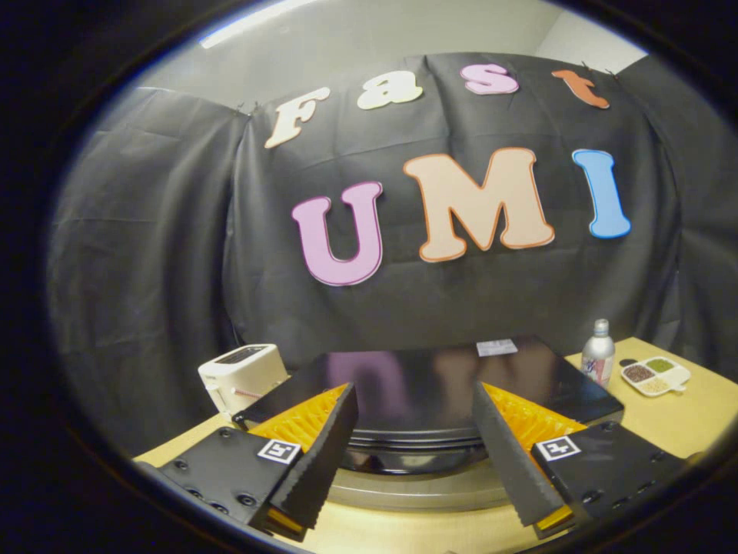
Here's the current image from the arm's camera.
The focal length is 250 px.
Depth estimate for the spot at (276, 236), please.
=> 78.1 cm.
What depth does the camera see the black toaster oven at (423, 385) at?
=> 22.3 cm.
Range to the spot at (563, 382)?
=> 15.1 cm.
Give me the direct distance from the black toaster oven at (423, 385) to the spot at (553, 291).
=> 49.3 cm.
